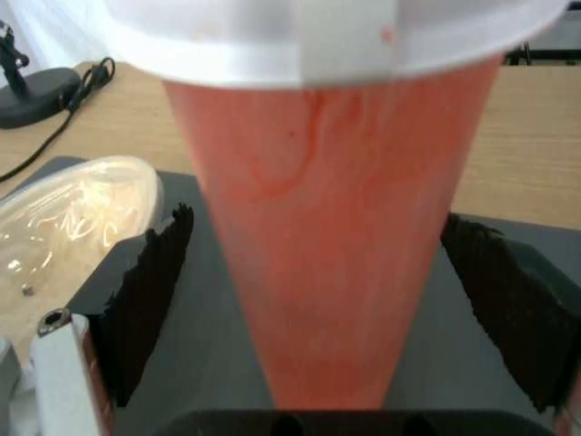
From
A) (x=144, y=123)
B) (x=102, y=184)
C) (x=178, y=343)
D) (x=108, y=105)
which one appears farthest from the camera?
(x=108, y=105)

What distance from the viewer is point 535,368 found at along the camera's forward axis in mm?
80

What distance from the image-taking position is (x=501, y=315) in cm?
9.1

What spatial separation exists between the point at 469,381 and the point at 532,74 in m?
0.36

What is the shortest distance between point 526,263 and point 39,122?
0.66 metres

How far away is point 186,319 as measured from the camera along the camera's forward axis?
225 mm

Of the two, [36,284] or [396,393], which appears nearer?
[396,393]

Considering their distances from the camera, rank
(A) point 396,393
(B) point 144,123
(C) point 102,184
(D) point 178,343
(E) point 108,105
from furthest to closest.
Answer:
(E) point 108,105 → (B) point 144,123 → (C) point 102,184 → (D) point 178,343 → (A) point 396,393

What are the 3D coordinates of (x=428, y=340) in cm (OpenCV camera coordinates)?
(9.0, 5.9, 19.0)

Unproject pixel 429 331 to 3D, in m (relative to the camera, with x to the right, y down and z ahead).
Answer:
(0.092, 0.056, 0.193)

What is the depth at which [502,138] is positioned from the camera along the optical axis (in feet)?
1.00

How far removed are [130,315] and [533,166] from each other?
1.118 feet

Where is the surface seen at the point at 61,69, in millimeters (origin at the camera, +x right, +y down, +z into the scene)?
(-444, -217, 564)

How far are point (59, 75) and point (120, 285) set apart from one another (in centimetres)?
64.7

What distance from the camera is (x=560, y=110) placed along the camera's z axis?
32.2 centimetres

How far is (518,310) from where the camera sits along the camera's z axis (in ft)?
0.28

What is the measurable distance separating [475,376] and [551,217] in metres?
0.14

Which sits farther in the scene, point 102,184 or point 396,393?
point 102,184

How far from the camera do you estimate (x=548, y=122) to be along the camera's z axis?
31.3cm

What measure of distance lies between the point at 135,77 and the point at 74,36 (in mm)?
245

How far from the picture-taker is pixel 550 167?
10.67 inches

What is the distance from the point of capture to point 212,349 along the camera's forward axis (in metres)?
0.21

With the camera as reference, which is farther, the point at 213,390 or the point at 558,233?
the point at 558,233
